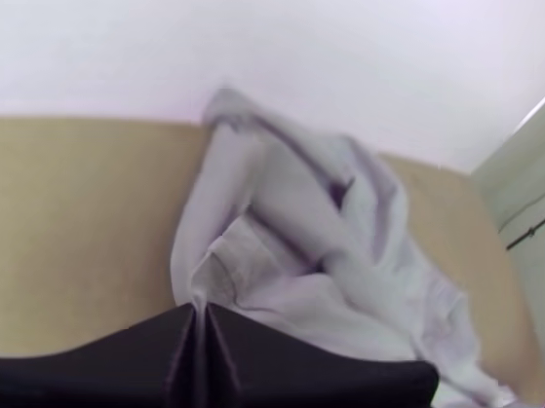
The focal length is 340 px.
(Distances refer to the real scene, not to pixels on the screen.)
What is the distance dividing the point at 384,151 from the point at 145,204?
0.345 m

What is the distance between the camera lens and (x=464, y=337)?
27.4 cm

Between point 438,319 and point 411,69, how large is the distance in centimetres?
25.3

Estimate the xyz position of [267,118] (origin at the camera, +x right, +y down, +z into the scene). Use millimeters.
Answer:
(-2, -70, 269)

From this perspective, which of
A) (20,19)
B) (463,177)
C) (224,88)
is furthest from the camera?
(463,177)

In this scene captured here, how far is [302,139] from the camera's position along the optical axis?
0.271 meters

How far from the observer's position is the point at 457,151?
1.929 feet

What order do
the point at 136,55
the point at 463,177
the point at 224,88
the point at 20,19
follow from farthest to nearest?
the point at 463,177 > the point at 224,88 > the point at 136,55 > the point at 20,19

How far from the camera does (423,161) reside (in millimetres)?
519

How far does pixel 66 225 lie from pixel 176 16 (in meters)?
0.145

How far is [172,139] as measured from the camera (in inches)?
9.21

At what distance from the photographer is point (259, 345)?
6.1 centimetres

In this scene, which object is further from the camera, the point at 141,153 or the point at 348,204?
the point at 348,204

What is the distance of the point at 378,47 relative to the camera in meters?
0.281

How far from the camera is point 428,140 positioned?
475 millimetres

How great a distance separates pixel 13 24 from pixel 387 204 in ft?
0.981

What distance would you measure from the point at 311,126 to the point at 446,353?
0.831 ft

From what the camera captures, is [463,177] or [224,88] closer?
[224,88]

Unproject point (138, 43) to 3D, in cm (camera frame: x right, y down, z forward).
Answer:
(-8.0, -10.6, 18.7)

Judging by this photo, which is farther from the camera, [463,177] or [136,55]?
[463,177]

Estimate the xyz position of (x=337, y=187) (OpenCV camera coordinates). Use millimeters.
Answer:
(52, -13, 265)

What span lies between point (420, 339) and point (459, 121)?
1.296ft

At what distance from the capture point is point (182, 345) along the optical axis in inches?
2.42
